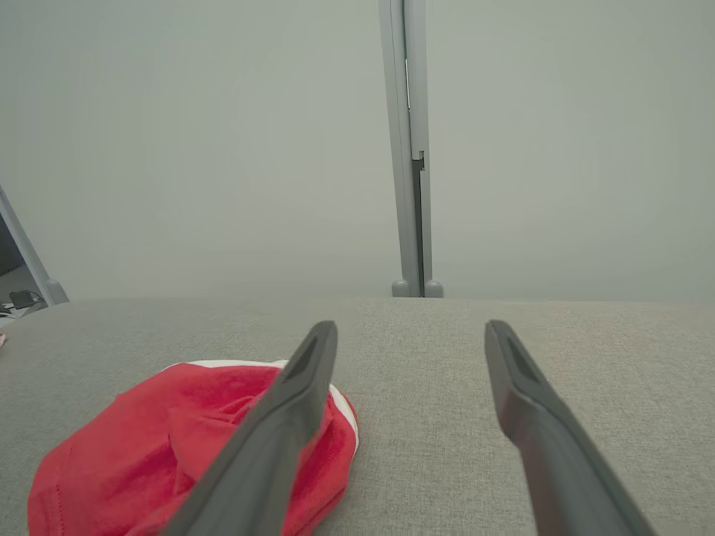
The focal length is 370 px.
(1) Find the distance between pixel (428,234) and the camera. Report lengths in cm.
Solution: 75
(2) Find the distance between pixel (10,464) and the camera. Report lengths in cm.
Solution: 29
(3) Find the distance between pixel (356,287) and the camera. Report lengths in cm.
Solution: 85
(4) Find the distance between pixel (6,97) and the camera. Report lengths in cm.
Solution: 87
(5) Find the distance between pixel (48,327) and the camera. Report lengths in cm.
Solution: 53
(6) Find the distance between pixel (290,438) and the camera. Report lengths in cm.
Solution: 7
